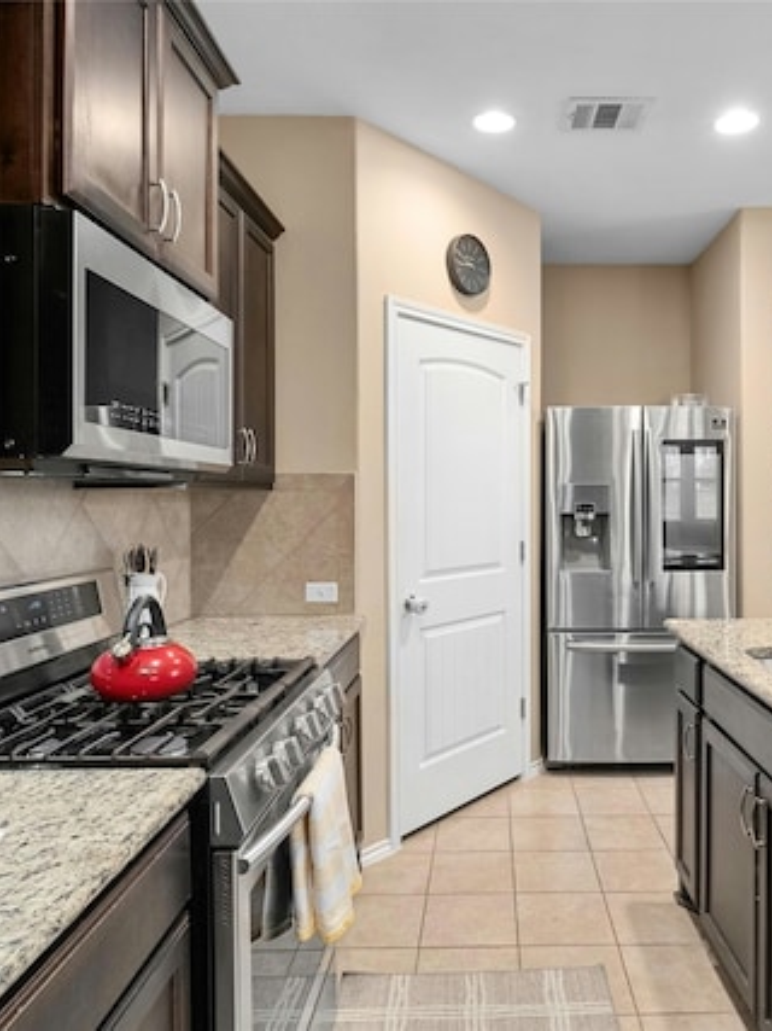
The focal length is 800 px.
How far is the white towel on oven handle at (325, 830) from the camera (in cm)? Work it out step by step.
Edges: (322, 750), (333, 945)
Physical size ~ 38.7 cm
Apparent size = sqrt((333 - 322)**2 + (945 - 750)**2) = 195 px
Depth = focal length * physical size / apparent size = 800 * 38.7 / 195 = 158.8 cm
